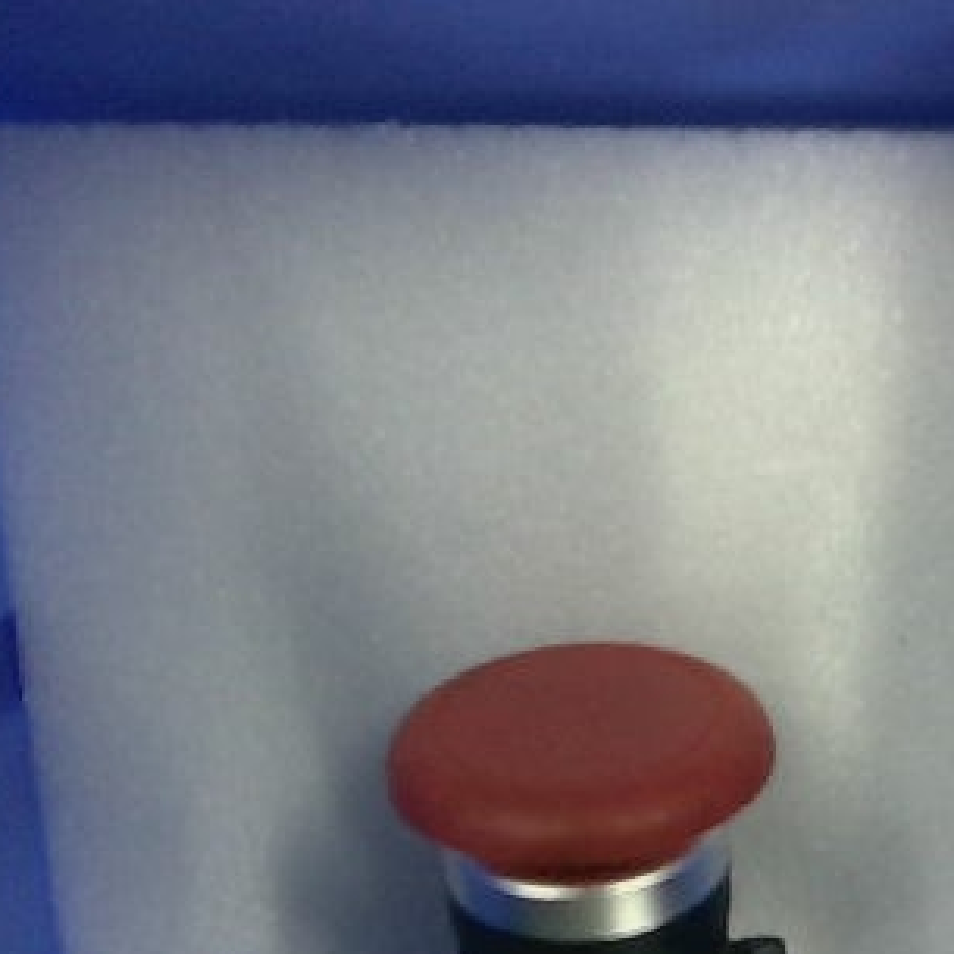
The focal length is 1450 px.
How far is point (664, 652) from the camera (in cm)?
16.4
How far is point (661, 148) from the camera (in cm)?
14.7
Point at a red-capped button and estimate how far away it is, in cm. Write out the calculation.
Location: (564, 764)
Edge pixels: (389, 764), (771, 764)
Apparent size = 771 − 389 = 382 px
Physical size ≈ 3.9 cm
Depth = focal length × physical size / apparent size = 1450 × 3.9 / 382 = 14.8 cm
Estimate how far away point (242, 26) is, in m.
0.13
